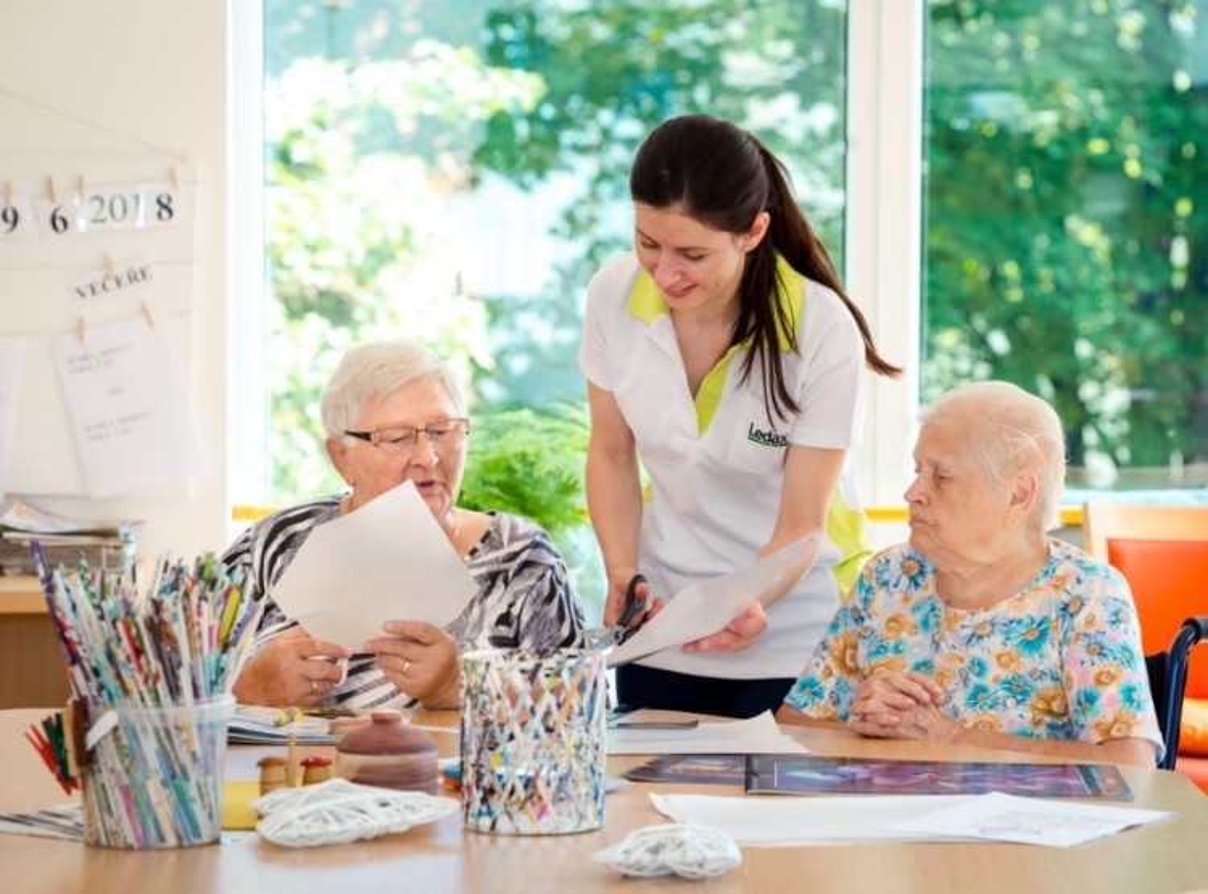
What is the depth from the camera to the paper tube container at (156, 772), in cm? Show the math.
Edges: (79, 773), (225, 772)
Real span across the view ≈ 12.1 cm
Span in pixels = sqrt((225 - 79)^2 + (773 - 772)^2) = 146 px
Focal length ≈ 2760 px
Depth = focal length * real span / span in pixels = 2760 * 12.1 / 146 = 228.7 cm
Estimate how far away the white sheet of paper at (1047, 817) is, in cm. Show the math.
Edges: (889, 828), (1169, 814)
Real span across the view ≈ 24.1 cm
Span in pixels = sqrt((1169 - 889)^2 + (828 - 814)^2) = 280 px
Depth = focal length * real span / span in pixels = 2760 * 24.1 / 280 = 237.6 cm
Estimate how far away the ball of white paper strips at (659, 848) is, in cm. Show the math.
Edges: (595, 853), (741, 858)
Real span across the view ≈ 11.6 cm
Span in pixels = sqrt((741 - 595)^2 + (858 - 853)^2) = 146 px
Depth = focal length * real span / span in pixels = 2760 * 11.6 / 146 = 219.3 cm
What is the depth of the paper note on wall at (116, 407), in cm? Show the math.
Edges: (110, 321), (150, 496)
Real span across the view ≈ 28.5 cm
Span in pixels = sqrt((150 - 110)^2 + (496 - 321)^2) = 180 px
Depth = focal length * real span / span in pixels = 2760 * 28.5 / 180 = 437.0 cm
